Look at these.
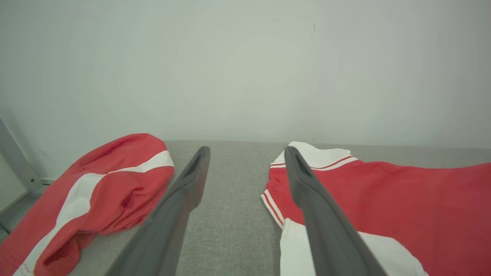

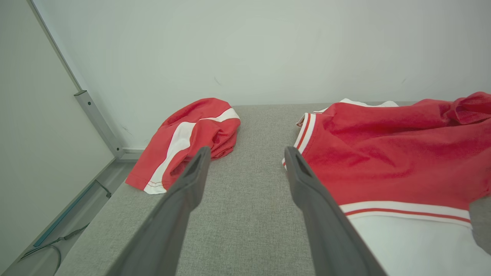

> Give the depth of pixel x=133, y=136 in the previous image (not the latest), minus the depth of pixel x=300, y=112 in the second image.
-2.8in
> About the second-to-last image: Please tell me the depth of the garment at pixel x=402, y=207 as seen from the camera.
about 8.9in
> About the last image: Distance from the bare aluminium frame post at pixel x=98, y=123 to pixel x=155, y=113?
about 8.7in
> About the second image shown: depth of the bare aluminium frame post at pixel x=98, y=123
about 27.4in
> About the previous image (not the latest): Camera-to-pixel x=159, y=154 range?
about 11.3in
